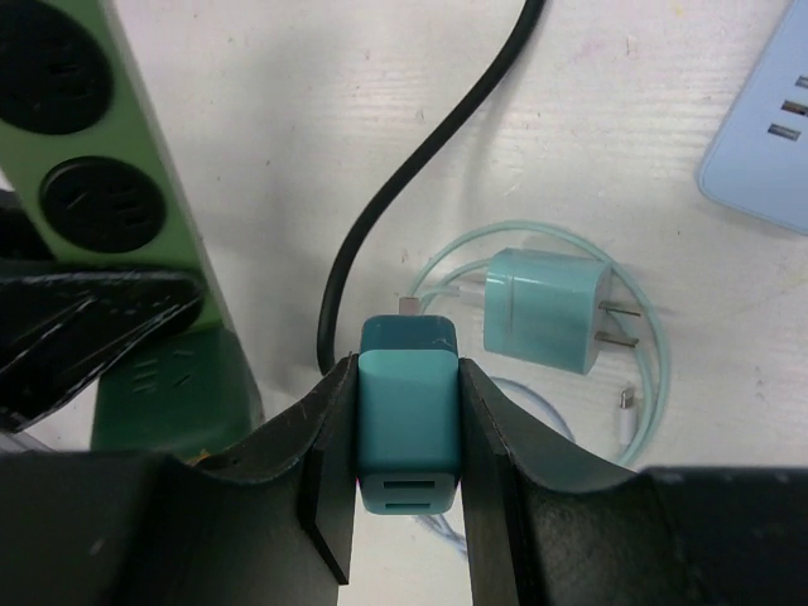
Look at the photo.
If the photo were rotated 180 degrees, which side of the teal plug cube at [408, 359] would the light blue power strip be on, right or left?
Left.

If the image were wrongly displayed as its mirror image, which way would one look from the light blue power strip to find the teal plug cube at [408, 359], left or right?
Right.

